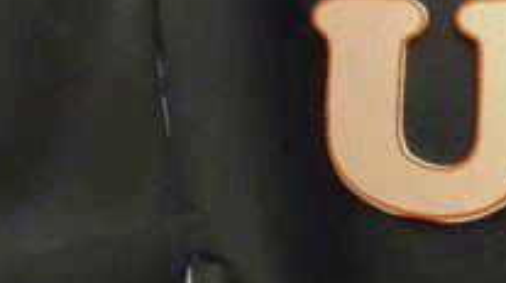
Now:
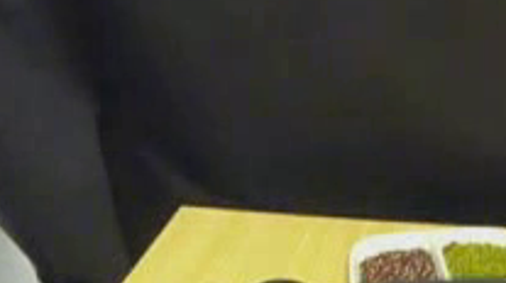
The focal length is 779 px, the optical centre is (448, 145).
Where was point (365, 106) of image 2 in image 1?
out of view
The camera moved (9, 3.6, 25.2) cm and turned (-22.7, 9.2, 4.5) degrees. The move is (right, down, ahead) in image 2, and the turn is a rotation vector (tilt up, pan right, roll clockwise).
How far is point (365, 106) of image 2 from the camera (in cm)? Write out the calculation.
In image 1: out of view, so can't triangulate
Estimated depth ≈ 74.5 cm
